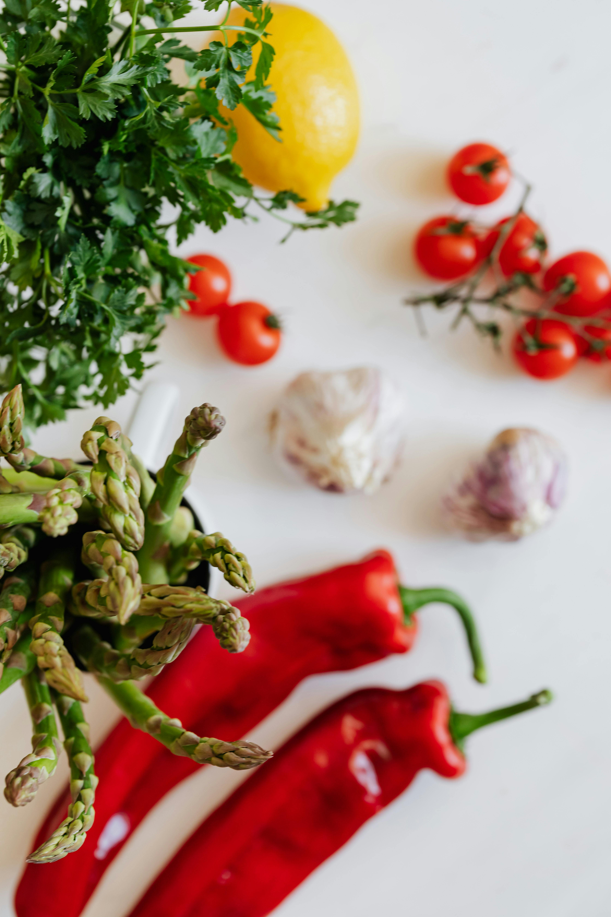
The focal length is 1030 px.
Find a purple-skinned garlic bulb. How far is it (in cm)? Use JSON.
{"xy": [340, 429], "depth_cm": 46.5}
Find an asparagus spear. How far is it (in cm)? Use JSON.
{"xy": [175, 489], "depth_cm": 32.3}
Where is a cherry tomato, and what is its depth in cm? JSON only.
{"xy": [545, 348], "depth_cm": 48.0}
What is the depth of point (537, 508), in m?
0.472
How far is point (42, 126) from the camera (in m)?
0.331
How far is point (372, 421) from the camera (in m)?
0.470
